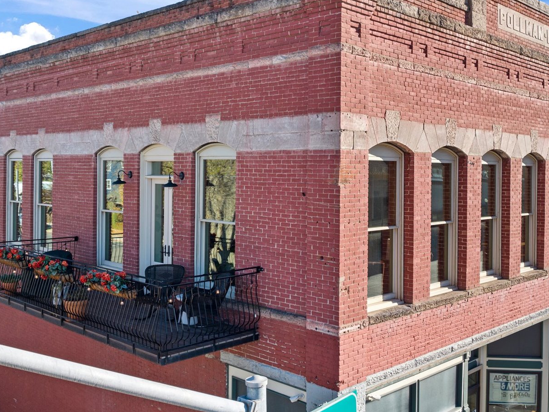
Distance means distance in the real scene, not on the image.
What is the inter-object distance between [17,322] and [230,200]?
8043mm

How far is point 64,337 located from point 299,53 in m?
8.60

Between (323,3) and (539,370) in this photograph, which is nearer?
(323,3)

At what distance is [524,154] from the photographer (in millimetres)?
11011

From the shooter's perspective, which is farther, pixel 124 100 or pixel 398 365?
pixel 124 100

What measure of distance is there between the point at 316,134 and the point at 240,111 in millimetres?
1676

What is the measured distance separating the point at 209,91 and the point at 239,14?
1364 millimetres

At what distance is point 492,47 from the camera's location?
10.1 m

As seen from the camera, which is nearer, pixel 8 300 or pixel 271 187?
pixel 271 187

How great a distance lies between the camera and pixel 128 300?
9.63 m

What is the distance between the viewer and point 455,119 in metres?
9.35

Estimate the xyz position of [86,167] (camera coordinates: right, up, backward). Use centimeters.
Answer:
(-393, 82, -1232)

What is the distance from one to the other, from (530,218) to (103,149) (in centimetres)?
916

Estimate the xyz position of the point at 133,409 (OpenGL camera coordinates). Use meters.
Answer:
(-2.58, -3.74, -11.06)

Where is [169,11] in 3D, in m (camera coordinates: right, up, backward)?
(-1.85, 3.44, -10.03)

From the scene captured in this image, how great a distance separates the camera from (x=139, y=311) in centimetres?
1014

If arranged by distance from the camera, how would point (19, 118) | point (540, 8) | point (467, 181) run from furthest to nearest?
point (19, 118) → point (540, 8) → point (467, 181)

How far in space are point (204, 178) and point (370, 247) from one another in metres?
3.15

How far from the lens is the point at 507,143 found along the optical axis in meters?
10.6

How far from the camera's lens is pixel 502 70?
34.1ft

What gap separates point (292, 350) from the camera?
26.9 feet

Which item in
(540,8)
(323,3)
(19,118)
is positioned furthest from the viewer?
(19,118)

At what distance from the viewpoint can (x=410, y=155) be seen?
8.65 metres
